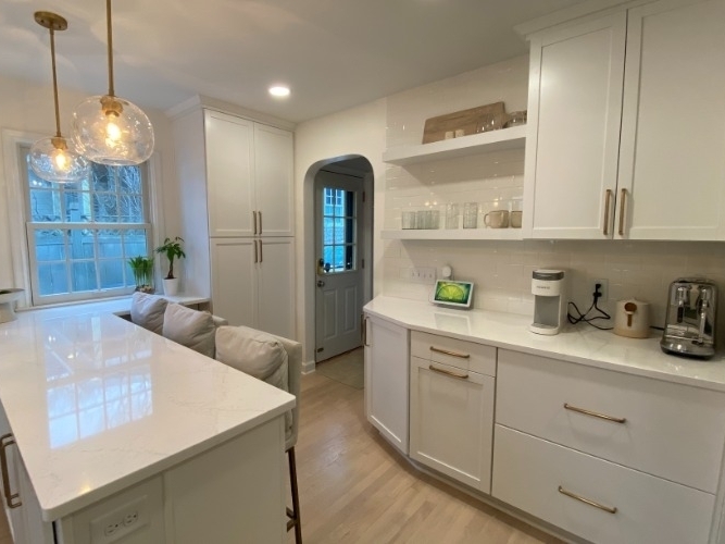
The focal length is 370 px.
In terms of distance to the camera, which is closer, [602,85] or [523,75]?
[602,85]

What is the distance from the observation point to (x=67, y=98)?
8.60 feet

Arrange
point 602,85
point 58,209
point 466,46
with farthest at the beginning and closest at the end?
point 58,209
point 466,46
point 602,85

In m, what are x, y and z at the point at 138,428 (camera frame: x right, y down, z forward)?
(-0.64, 0.45, 1.00)

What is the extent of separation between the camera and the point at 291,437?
5.15ft

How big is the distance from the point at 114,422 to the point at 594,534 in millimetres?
1999

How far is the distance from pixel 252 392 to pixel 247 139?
2.59 meters

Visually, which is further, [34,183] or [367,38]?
[34,183]

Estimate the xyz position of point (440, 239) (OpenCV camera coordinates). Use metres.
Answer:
(0.54, -0.23, 2.67)

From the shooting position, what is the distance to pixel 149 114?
308 centimetres

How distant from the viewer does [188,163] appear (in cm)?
310

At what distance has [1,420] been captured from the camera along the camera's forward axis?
1307 mm

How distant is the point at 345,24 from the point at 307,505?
2555mm

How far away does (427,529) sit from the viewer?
1871 mm

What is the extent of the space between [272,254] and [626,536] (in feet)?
9.82

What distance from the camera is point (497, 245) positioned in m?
2.52

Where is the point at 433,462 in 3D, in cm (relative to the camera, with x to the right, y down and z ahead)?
(40, 110, 218)

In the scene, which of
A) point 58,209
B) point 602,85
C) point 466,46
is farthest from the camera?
point 58,209

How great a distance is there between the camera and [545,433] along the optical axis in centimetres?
181

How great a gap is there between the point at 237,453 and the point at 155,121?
10.3 feet

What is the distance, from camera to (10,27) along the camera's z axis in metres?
1.77

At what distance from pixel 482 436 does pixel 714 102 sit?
1780mm

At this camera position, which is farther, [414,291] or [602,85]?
[414,291]
